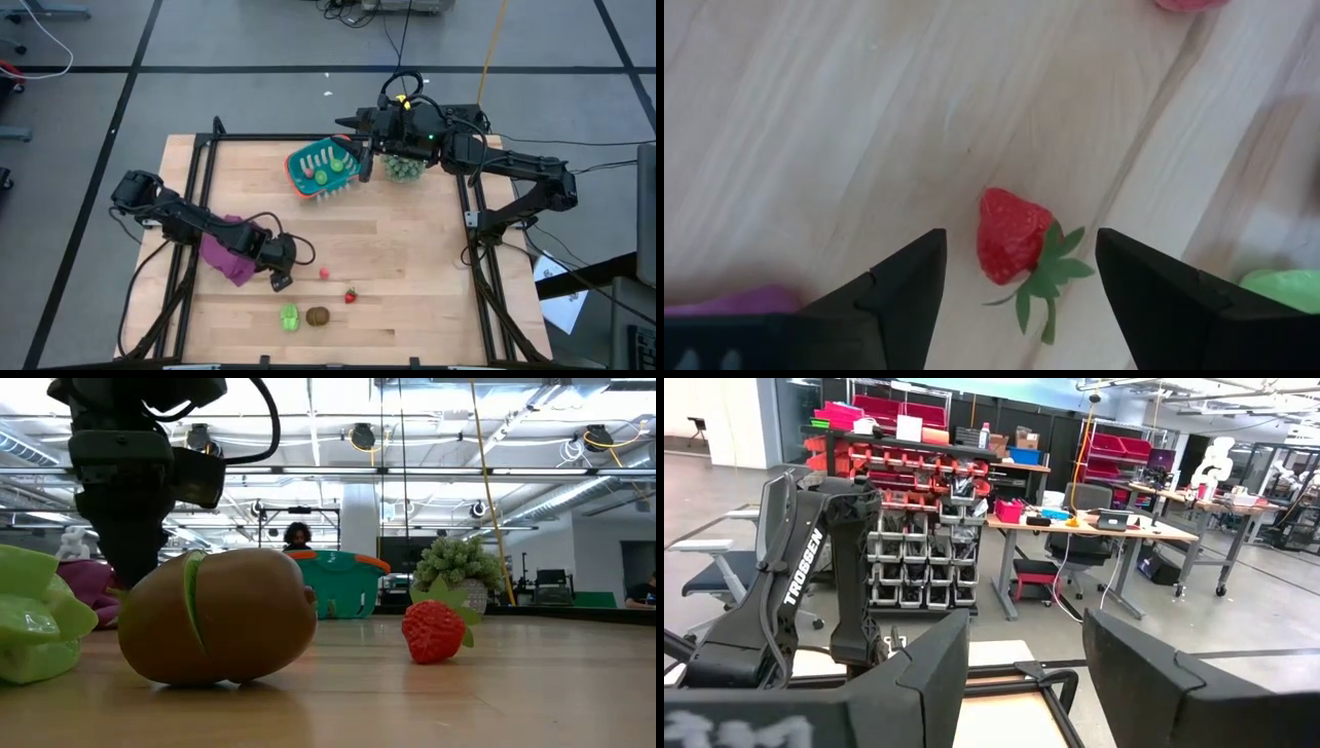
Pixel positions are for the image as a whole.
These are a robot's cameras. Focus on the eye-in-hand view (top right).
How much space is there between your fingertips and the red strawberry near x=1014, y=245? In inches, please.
Roughly 0.2 in
